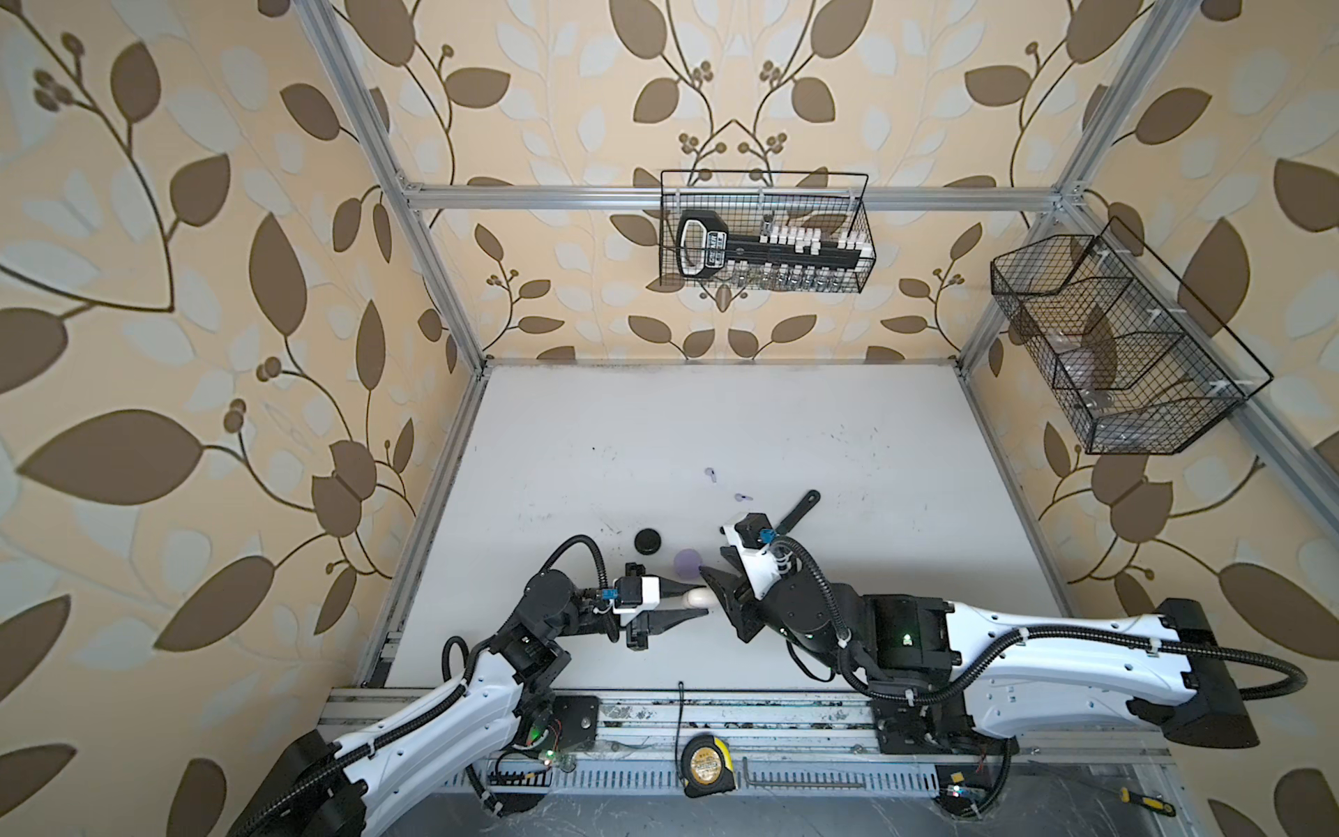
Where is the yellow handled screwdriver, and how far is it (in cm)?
(1126, 796), 69.0 cm
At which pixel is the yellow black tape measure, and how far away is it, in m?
(708, 766), 0.690 m
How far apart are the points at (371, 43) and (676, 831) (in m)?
1.209
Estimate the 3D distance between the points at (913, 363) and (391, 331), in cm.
112.4
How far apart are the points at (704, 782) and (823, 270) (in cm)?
78.4
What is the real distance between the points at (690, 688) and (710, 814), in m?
0.154
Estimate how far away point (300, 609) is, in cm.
72.0
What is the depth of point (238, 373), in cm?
62.3
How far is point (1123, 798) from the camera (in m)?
0.691
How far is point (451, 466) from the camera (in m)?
1.080
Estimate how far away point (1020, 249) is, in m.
0.846
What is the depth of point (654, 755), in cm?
72.8
